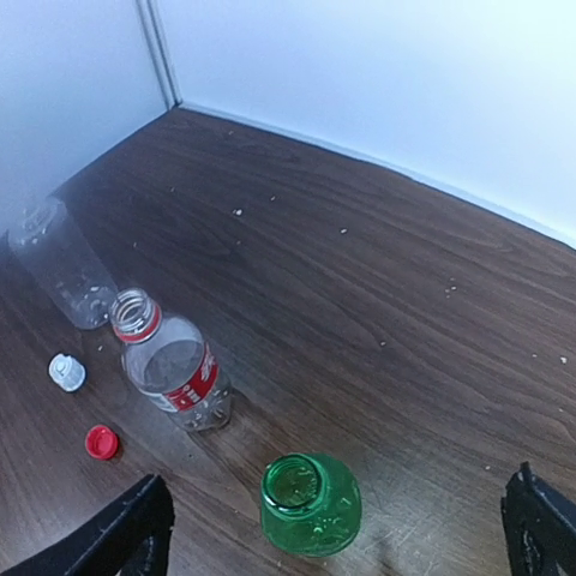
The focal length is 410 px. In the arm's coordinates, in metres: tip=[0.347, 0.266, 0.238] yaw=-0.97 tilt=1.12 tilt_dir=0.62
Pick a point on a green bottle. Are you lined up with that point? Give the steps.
Green bottle: at (310, 504)
Going straight down, the gripper lands at: (354, 550)
Error right in the picture ≈ -0.016 m
Error up in the picture ≈ 0.012 m
Picture right, in the arm's axes = (cos(yaw), sin(yaw)) = (cos(-0.97), sin(-0.97)) = (0.565, -0.825)
Picture up, in the arm's axes = (-sin(yaw), cos(yaw)) = (0.825, 0.565)
Move = error right * picture right + error up * picture up = -0.016 * (0.565, -0.825) + 0.012 * (0.825, 0.565) = (0.001, 0.020) m
Goal = tip + move = (0.347, 0.266) + (0.001, 0.020) = (0.348, 0.286) m
Length of the move = sqrt(0.001^2 + 0.020^2) = 0.02002 m
Lined up (within 0.02 m)? 0.02002 >= 0.02, so no
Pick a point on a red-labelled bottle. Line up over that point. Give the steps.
Red-labelled bottle: at (171, 372)
Going straight down, the gripper lands at: (354, 550)
Error right in the picture ≈ -0.113 m
Error up in the picture ≈ 0.098 m
Picture right, in the arm's axes = (cos(yaw), sin(yaw)) = (cos(-0.97), sin(-0.97)) = (0.565, -0.825)
Picture up, in the arm's axes = (-sin(yaw), cos(yaw)) = (0.825, 0.565)
Move = error right * picture right + error up * picture up = -0.113 * (0.565, -0.825) + 0.098 * (0.825, 0.565) = (0.017, 0.149) m
Goal = tip + move = (0.347, 0.266) + (0.017, 0.149) = (0.364, 0.415) m
Length of the move = sqrt(0.017^2 + 0.149^2) = 0.150 m
Lined up before the move (within 0.02 m)? 0.150 >= 0.02, so no
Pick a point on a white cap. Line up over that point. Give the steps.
White cap: at (65, 372)
Going straight down, the gripper lands at: (354, 550)
Error right in the picture ≈ -0.282 m
Error up in the picture ≈ 0.139 m
Picture right, in the arm's axes = (cos(yaw), sin(yaw)) = (cos(-0.97), sin(-0.97)) = (0.565, -0.825)
Picture up, in the arm's axes = (-sin(yaw), cos(yaw)) = (0.825, 0.565)
Move = error right * picture right + error up * picture up = -0.282 * (0.565, -0.825) + 0.139 * (0.825, 0.565) = (-0.045, 0.311) m
Goal = tip + move = (0.347, 0.266) + (-0.045, 0.311) = (0.302, 0.577) m
Length of the move = sqrt((-0.045)^2 + 0.311^2) = 0.314 m
Lined up before the move (within 0.02 m)? 0.314 >= 0.02, so no
